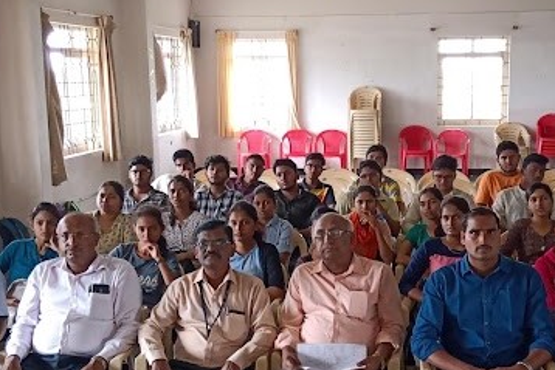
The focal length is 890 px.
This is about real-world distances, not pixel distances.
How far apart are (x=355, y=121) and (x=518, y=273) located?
32.4 ft

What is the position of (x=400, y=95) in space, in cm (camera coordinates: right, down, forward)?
(185, -134, 1337)

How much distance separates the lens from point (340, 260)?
344cm

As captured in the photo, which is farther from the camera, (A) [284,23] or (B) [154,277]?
(A) [284,23]

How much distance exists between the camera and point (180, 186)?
5.03 metres

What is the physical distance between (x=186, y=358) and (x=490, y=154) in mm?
10476

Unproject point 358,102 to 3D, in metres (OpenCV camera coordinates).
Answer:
(1.22, -1.22, 13.37)

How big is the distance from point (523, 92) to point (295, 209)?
821 cm

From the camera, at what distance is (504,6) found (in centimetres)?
1296

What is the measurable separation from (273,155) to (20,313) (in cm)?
1007

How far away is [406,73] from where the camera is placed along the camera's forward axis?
13297 mm

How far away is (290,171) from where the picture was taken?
5.83 m

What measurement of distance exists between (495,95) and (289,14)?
3292 millimetres

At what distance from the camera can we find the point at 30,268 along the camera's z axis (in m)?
4.54

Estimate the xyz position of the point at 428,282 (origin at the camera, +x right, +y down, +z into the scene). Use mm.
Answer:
(568, 367, 3309)

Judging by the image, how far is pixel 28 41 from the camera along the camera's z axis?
7.62 metres

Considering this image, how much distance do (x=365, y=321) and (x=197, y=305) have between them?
25.8 inches

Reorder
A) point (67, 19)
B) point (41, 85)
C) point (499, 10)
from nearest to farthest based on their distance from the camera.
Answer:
point (41, 85) → point (67, 19) → point (499, 10)

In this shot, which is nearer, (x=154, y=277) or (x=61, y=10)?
(x=154, y=277)

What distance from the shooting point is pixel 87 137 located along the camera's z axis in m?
10.1

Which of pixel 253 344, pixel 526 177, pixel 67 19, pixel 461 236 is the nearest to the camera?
pixel 253 344

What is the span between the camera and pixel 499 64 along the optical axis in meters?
13.2

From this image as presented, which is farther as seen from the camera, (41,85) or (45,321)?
(41,85)
